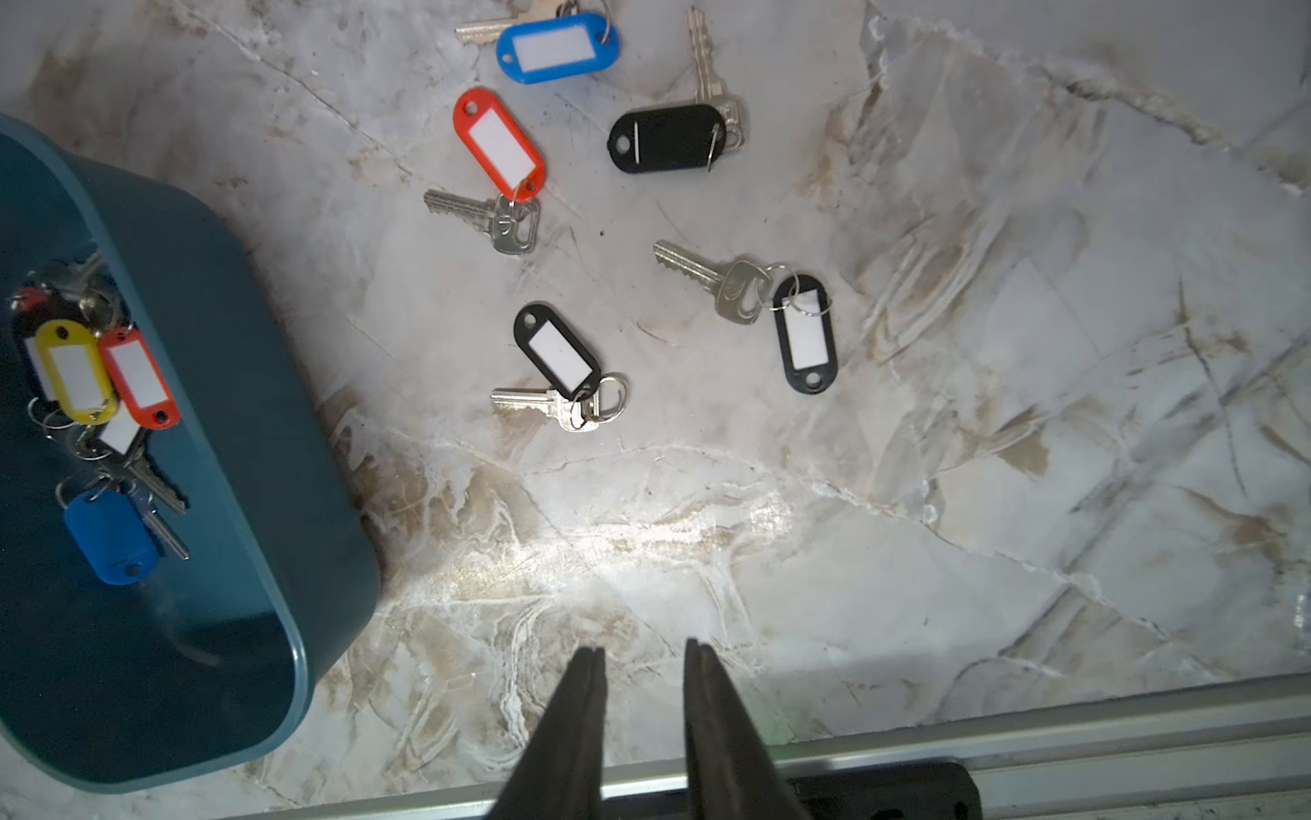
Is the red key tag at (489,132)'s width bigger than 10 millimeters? Yes
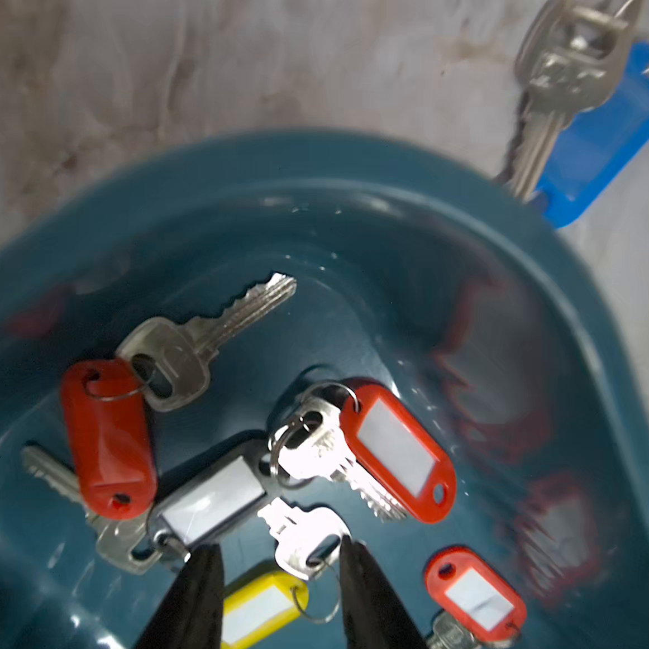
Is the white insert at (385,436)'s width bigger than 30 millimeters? No
